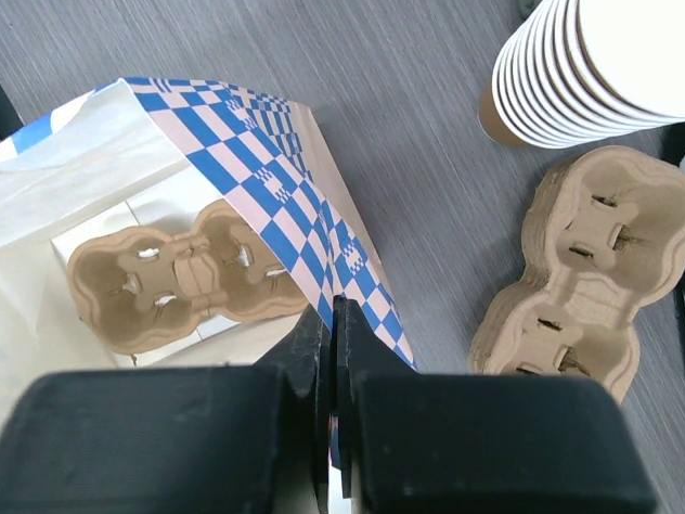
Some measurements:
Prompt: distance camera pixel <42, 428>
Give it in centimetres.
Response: Maybe 3.2 cm.

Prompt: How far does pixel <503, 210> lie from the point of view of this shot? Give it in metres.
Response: Somewhere near 0.383 m.

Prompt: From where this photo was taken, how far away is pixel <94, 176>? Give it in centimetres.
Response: Its depth is about 32.9 cm.

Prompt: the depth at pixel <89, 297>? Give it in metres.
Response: 0.370 m or so.

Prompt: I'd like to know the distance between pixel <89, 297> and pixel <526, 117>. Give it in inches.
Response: Roughly 14.7 in in a straight line.

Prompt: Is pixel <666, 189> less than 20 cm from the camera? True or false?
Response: False.

